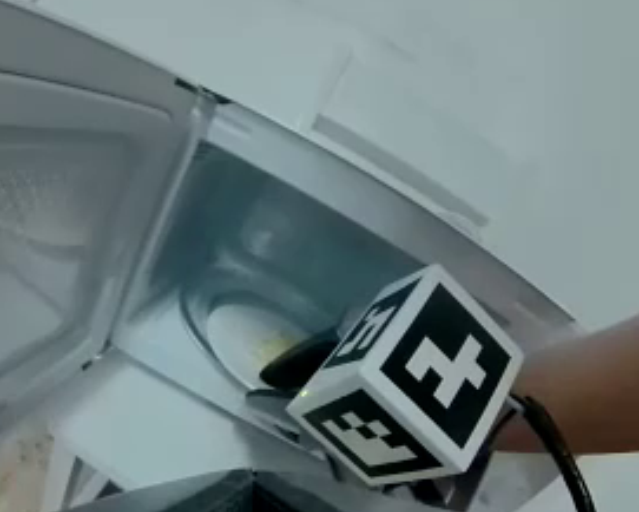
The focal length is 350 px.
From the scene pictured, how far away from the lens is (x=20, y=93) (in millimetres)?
89

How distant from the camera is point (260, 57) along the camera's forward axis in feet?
1.697

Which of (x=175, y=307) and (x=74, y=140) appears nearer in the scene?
(x=74, y=140)

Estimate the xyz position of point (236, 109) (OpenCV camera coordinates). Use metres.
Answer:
(-0.052, -0.098, 0.226)

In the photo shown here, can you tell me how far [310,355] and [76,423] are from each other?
0.190 meters

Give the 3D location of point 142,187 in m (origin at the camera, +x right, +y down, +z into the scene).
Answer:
(-0.111, -0.046, 0.209)

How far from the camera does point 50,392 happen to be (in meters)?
0.198

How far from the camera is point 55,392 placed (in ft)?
0.672

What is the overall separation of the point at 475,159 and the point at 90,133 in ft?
1.745

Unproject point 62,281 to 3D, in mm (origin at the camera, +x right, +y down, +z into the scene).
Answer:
(-151, 13, 176)

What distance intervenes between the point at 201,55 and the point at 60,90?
49.0 centimetres

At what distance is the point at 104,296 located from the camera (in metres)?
0.231

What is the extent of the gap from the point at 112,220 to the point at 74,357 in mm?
114

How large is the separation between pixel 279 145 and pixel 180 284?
0.679ft

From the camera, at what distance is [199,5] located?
496 millimetres

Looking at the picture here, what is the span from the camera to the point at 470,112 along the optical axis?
0.536 meters

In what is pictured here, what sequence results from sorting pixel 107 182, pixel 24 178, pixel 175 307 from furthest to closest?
pixel 175 307 > pixel 107 182 > pixel 24 178

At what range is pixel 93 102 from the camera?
127 mm

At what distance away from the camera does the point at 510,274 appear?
9.88 inches

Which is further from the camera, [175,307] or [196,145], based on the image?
[175,307]

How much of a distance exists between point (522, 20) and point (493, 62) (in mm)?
95

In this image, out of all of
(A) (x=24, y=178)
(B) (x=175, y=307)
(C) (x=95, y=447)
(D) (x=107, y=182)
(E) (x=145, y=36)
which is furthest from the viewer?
(E) (x=145, y=36)
